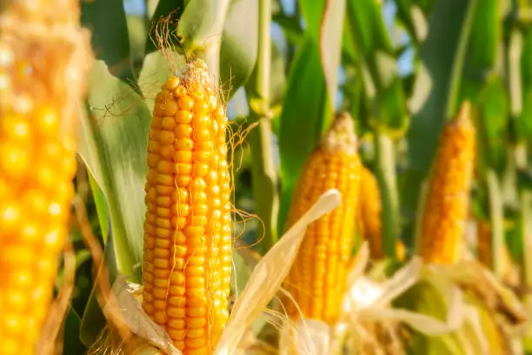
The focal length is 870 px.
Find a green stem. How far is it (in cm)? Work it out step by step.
Location: (388, 192)
Endpoints: (383, 133), (392, 257)
Apparent size = sqrt((392 - 383)**2 + (257 - 133)**2) = 124 px
True size ~ 14.4 cm
Depth = focal length * true size / apparent size = 870 * 14.4 / 124 = 101.0 cm
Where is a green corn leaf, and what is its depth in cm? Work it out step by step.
Location: (117, 160)
Endpoints: (103, 63), (135, 278)
Apparent size = sqrt((135 - 103)**2 + (278 - 63)**2) = 217 px
True size ~ 14.9 cm
Depth = focal length * true size / apparent size = 870 * 14.9 / 217 = 59.7 cm
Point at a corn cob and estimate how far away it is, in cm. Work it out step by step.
Location: (329, 230)
Endpoints: (312, 317), (342, 115)
Apparent size = sqrt((342 - 312)**2 + (317 - 115)**2) = 204 px
True size ~ 17.3 cm
Depth = focal length * true size / apparent size = 870 * 17.3 / 204 = 73.8 cm
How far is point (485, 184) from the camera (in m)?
1.218
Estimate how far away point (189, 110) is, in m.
0.540
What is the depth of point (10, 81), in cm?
43.6
